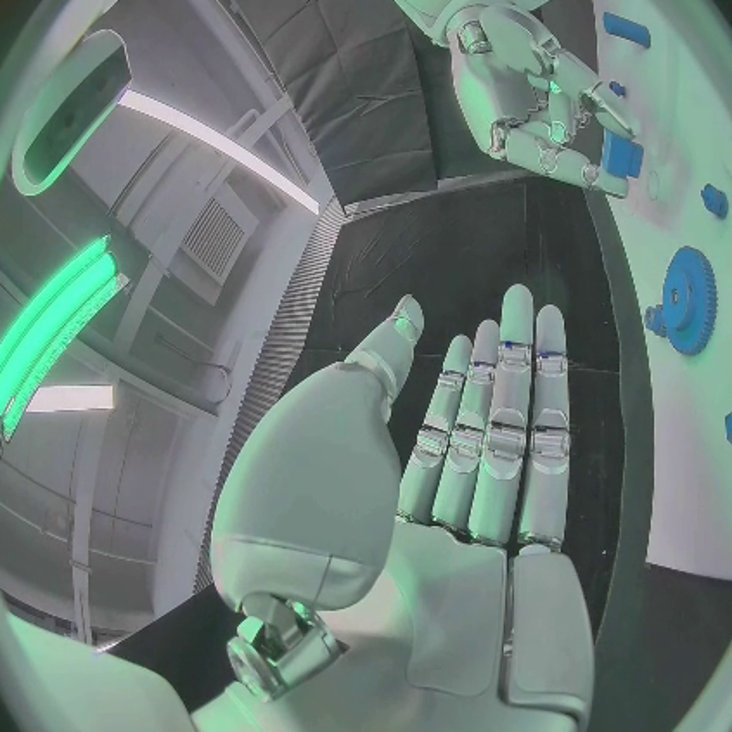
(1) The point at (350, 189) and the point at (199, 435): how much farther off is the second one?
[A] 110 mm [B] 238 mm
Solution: [B]
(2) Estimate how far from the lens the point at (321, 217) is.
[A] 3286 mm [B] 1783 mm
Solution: [B]
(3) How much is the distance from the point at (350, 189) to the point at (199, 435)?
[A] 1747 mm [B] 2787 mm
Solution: [A]
